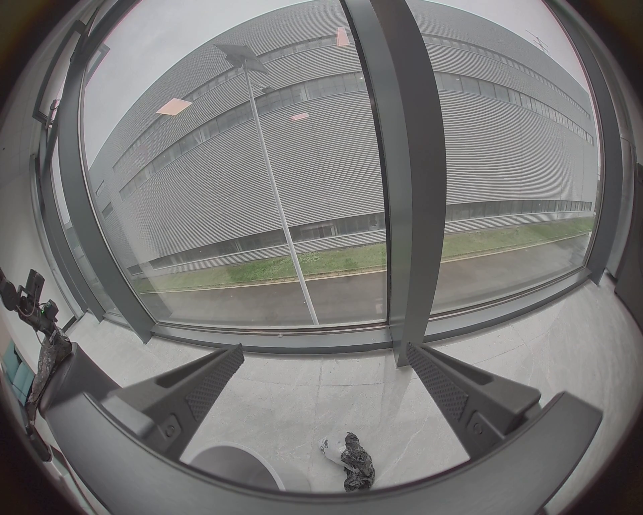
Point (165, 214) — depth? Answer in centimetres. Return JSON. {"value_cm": 46.9}
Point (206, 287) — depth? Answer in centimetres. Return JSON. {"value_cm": 61.8}
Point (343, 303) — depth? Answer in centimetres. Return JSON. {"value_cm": 57.6}
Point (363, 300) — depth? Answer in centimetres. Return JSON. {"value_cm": 56.0}
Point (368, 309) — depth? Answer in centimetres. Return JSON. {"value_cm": 57.7}
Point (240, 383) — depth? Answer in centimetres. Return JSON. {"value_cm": 53.3}
